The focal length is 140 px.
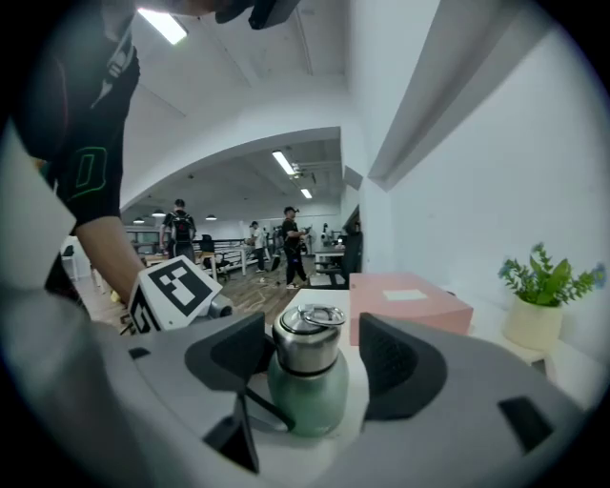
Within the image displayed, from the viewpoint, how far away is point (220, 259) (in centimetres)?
355.7

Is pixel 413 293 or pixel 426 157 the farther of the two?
pixel 426 157

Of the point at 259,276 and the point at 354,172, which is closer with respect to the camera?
the point at 354,172

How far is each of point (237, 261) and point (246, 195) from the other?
2189 millimetres

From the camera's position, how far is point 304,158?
3339 mm

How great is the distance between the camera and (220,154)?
5.243 ft

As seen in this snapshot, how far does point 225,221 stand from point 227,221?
0.07 meters

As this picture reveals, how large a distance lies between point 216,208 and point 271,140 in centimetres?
377.3

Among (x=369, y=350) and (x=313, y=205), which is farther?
(x=313, y=205)

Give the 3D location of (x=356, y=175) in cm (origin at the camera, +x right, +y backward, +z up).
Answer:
(43.7, -122.0, 62.6)

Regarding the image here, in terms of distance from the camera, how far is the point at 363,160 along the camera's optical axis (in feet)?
3.73

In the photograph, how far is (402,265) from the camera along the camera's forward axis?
87.1cm

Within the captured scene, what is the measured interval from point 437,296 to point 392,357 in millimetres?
310

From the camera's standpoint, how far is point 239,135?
145.5 cm

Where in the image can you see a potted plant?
[543,295]

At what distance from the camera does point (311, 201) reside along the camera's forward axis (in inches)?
184.88

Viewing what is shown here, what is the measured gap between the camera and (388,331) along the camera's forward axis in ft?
0.20

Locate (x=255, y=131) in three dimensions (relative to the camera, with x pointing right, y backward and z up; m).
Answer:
(-0.648, -1.414, 1.359)
